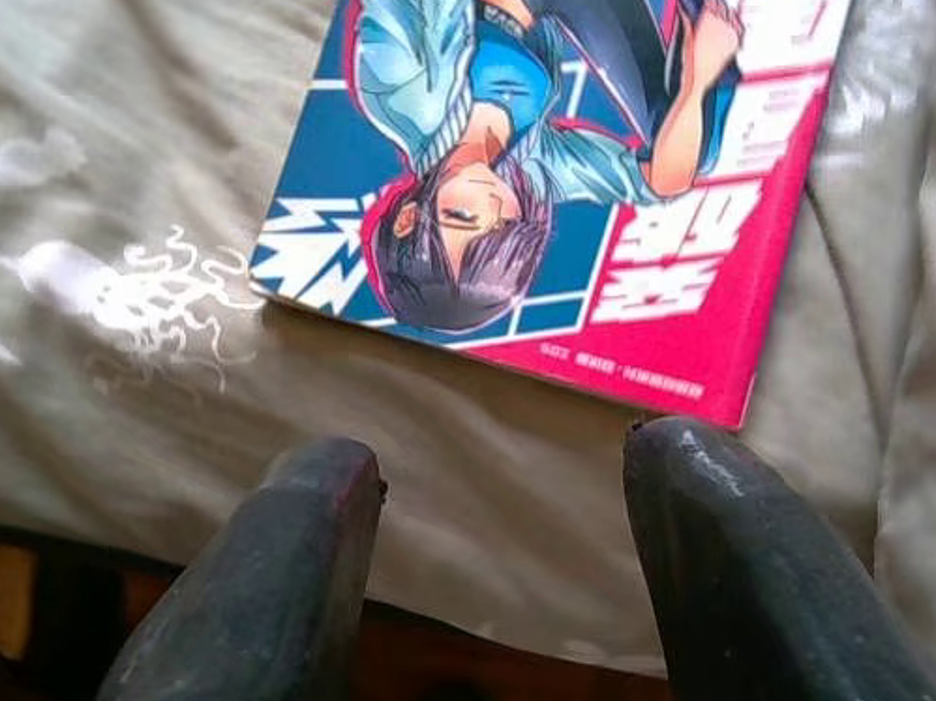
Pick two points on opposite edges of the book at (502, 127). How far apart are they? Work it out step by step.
Physical size ≈ 14.6 cm
Endpoints: (313, 79), (796, 204)
Size in pixels = sqrt((796 - 313)^2 + (204 - 79)^2) = 499 px
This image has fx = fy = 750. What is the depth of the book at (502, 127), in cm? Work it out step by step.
Distance = focal length * physical size / size in pixels = 750 * 14.6 / 499 = 21.9 cm
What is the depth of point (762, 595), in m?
0.063
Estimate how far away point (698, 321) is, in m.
0.212
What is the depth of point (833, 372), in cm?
21.1
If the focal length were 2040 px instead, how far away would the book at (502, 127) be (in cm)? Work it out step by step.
Distance = focal length * physical size / size in pixels = 2040 * 14.6 / 499 = 59.7 cm
